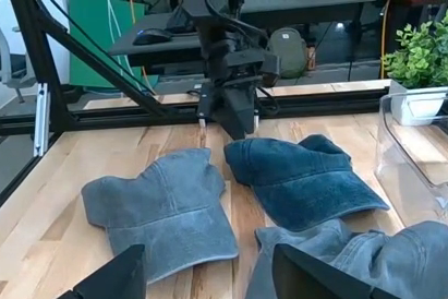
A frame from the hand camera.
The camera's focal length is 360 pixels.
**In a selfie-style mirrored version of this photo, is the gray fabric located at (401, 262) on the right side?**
no

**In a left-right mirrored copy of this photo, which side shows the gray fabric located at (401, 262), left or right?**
left

